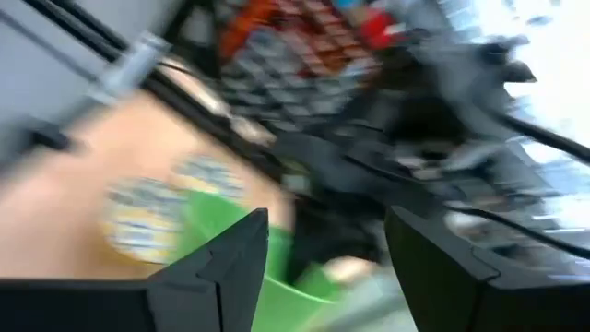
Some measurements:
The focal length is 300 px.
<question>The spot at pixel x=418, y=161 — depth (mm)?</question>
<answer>227 millimeters</answer>
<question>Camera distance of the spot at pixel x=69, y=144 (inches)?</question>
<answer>15.4 inches</answer>
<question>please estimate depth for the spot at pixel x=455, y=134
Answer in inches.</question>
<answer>8.5 inches</answer>
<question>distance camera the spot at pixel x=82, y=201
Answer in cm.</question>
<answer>36.0 centimeters</answer>
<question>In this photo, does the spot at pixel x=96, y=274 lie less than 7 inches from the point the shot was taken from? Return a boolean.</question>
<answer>false</answer>
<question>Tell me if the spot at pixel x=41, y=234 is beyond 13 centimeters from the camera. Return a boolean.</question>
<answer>true</answer>
